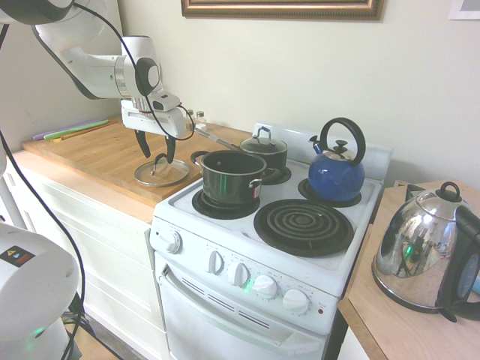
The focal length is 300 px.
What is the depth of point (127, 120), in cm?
86.5
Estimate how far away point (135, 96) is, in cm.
68.8
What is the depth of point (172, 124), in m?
0.794
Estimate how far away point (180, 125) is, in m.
0.809
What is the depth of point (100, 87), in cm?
66.6
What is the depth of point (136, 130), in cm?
88.2
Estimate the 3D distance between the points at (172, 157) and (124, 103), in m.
0.201
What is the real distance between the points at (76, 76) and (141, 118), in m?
0.220
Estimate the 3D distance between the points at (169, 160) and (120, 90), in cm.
26.5
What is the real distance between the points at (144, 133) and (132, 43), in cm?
26.8
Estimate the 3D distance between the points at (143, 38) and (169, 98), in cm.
15.3
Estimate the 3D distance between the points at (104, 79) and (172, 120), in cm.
18.8
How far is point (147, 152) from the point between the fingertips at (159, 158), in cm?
4.3
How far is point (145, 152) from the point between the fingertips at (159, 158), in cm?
4.7
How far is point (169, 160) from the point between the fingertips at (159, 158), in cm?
5.0
